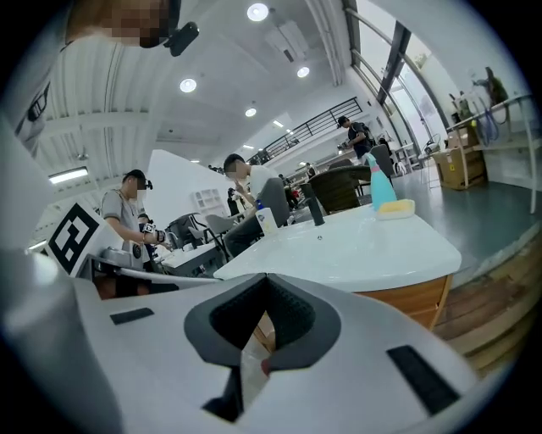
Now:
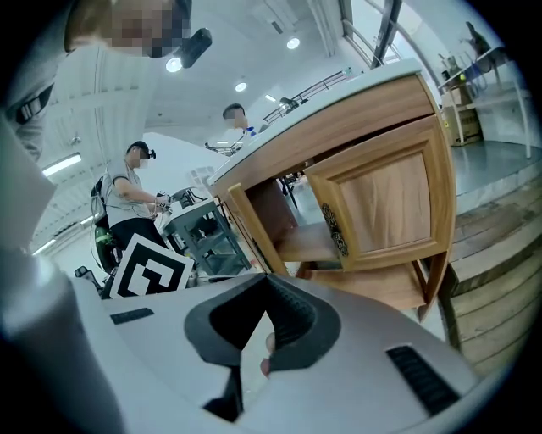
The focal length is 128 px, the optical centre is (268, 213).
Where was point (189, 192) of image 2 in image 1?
[191, 218]
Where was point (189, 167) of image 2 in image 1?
[193, 189]
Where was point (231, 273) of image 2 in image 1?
hidden
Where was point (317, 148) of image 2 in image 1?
hidden
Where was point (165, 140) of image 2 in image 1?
[173, 159]
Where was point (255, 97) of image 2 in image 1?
[263, 123]
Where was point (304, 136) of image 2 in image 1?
hidden
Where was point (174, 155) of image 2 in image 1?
[181, 175]
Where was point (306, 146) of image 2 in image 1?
hidden
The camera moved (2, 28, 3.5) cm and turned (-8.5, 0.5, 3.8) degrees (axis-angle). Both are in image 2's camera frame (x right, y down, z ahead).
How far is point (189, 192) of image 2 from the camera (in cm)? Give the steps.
Same point in image 1: (191, 218)
Lens distortion: too large to triangulate
Depth by eye ≈ 239.6 cm
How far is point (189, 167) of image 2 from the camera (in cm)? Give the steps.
Same point in image 1: (193, 189)
Lens distortion: too large to triangulate
Depth by eye ≈ 352.4 cm
